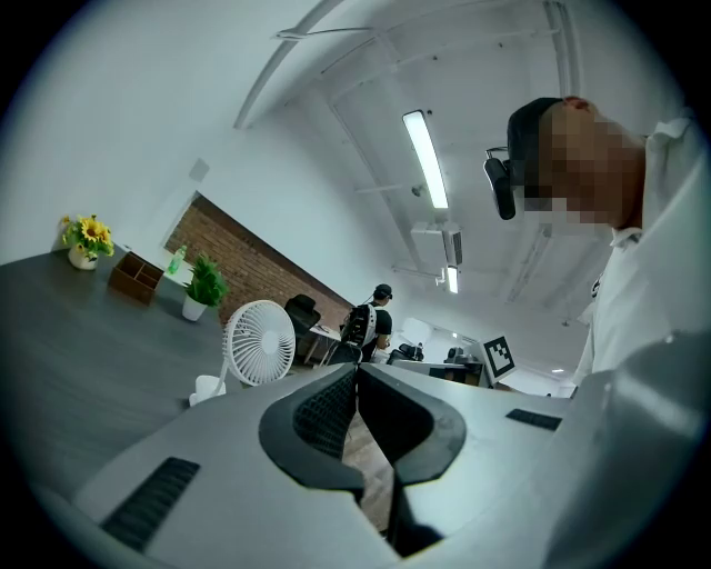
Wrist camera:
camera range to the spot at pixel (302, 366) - 3.006 m.
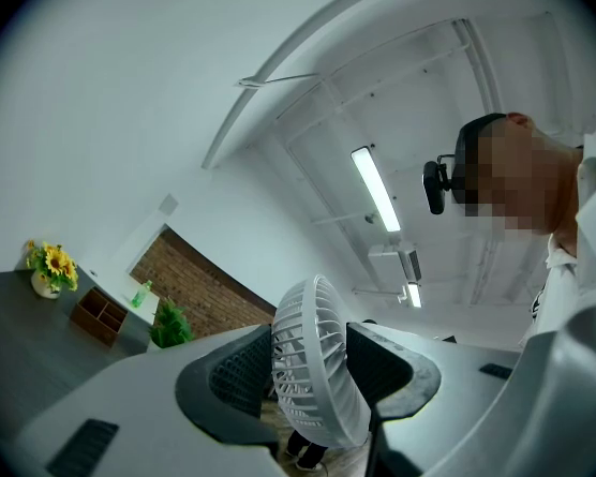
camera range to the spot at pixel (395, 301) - 3.879 m.
